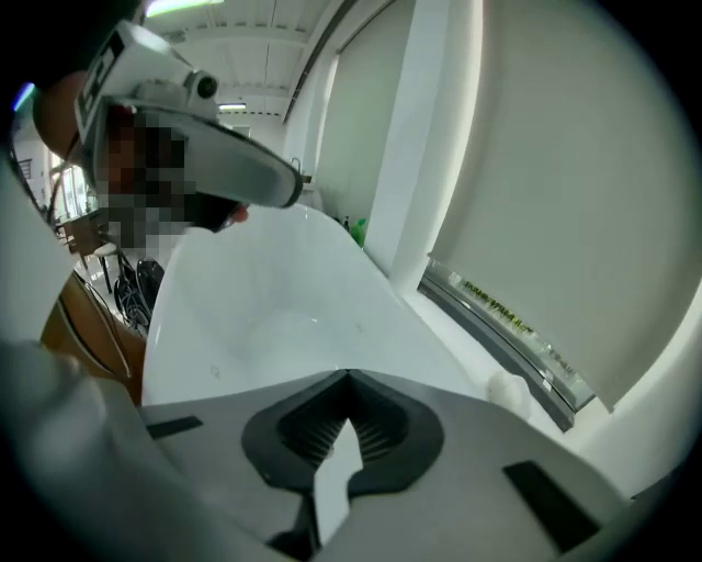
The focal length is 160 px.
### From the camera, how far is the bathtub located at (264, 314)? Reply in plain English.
The bathtub located at (264, 314) lies at roughly 72.4 cm from the camera.

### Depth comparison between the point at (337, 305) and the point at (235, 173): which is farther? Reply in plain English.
Of the point at (337, 305) and the point at (235, 173), the camera is farther from the point at (337, 305).

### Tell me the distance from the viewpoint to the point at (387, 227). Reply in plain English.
The point at (387, 227) lies at roughly 54.2 cm from the camera.

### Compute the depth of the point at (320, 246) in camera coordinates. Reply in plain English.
The depth of the point at (320, 246) is 71.3 cm.

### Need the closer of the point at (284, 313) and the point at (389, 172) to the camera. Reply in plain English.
For the point at (284, 313) versus the point at (389, 172), closer to the camera is the point at (389, 172).

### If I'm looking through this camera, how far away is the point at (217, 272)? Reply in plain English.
The point at (217, 272) sits 56.5 cm from the camera.

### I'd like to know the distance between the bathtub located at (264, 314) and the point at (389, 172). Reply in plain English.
Measured point to point, the bathtub located at (264, 314) and the point at (389, 172) are 78.0 cm apart.

